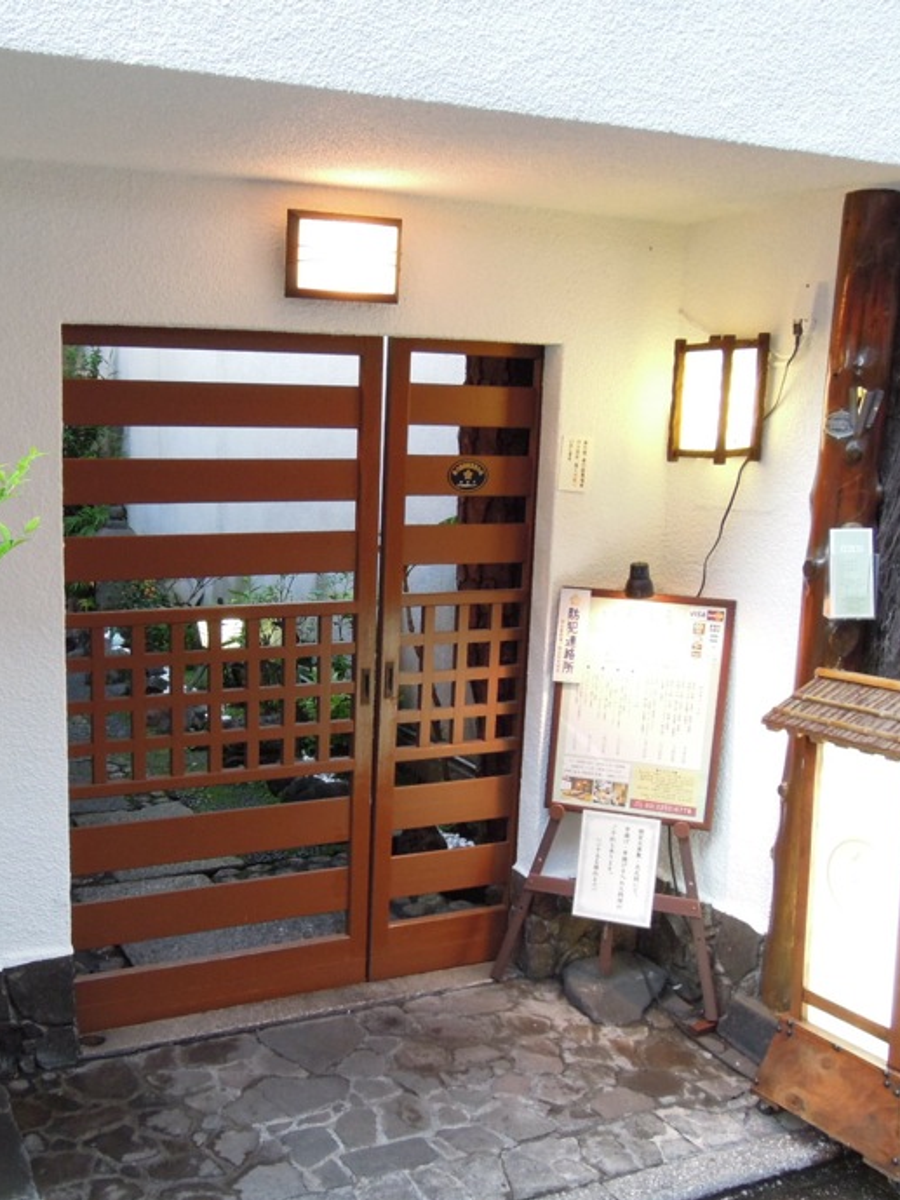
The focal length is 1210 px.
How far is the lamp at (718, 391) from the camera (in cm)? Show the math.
Edge pixels: (718, 335), (718, 463)
Physical size ≈ 33.1 cm
Size in the image = 463 - 335 = 128 px
Distance = focal length × physical size / size in the image = 1210 × 33.1 / 128 = 312.9 cm
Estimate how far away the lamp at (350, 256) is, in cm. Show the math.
Edge pixels: (285, 256), (400, 256)
Physical size ≈ 27.9 cm
Size in the image = 400 - 285 = 115 px
Distance = focal length × physical size / size in the image = 1210 × 27.9 / 115 = 293.6 cm
